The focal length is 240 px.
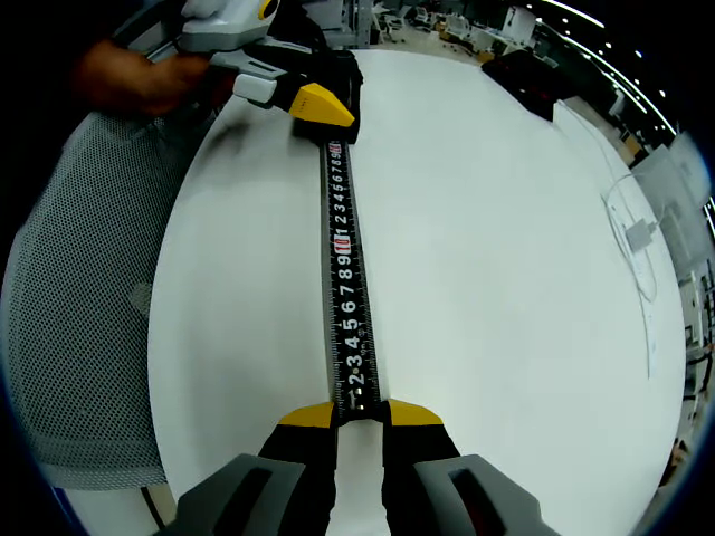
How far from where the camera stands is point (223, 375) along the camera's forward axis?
0.415 ft

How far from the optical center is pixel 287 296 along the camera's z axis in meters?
0.145

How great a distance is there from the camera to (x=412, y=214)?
0.166 metres

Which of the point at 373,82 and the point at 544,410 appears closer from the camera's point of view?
the point at 544,410

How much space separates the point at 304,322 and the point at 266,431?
2.96 inches

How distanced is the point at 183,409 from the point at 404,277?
18.3cm

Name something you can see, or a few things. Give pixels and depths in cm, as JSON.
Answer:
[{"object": "numbered blade", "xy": [343, 280], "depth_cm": 12.9}]

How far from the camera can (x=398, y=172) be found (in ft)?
0.590

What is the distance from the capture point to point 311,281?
0.148 meters

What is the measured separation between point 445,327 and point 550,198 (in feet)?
0.654

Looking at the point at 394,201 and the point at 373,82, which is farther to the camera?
the point at 373,82

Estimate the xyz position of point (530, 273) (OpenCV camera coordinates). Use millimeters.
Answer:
(137, -9, 155)

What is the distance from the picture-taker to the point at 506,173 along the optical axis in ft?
0.615

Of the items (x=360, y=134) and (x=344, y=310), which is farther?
(x=360, y=134)

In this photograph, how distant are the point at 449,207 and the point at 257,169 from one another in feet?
0.555

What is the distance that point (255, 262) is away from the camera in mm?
152

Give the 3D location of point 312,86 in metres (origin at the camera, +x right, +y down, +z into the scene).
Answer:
(-0.035, -0.145, 0.127)

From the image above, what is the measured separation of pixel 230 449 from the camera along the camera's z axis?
110mm
